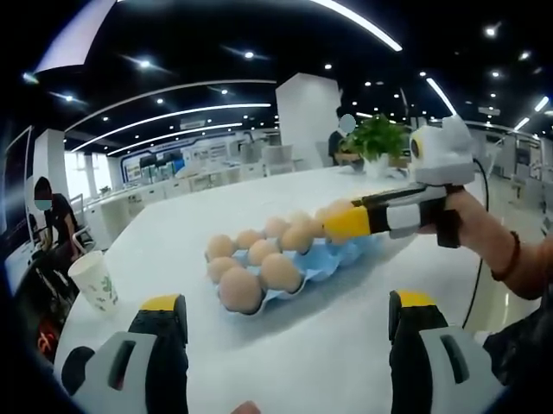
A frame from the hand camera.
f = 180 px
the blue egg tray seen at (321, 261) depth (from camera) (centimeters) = 22
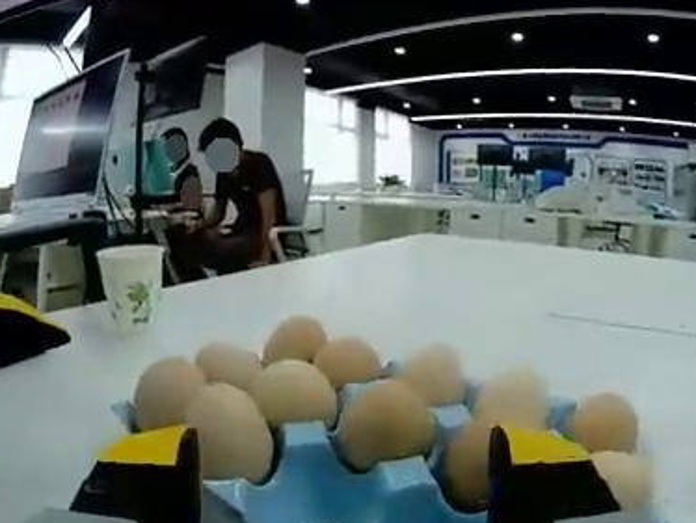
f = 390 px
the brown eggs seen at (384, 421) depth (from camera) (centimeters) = 15
